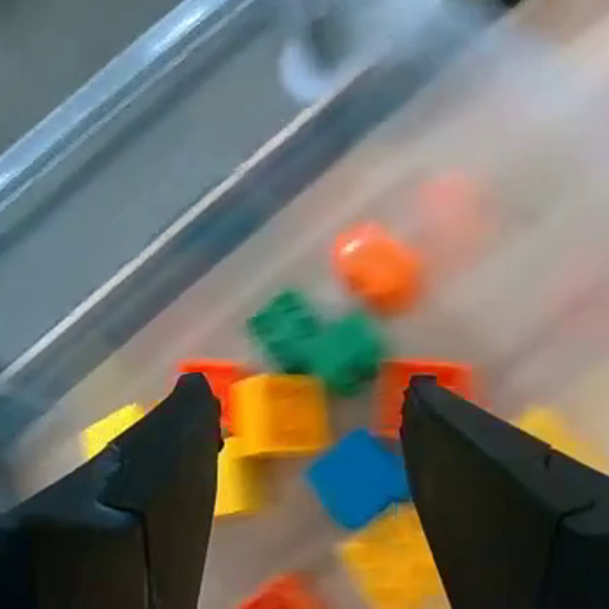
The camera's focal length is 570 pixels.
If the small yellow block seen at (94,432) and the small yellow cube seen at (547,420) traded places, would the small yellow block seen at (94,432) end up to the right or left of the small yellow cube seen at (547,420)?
right
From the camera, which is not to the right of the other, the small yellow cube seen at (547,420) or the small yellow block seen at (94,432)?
the small yellow block
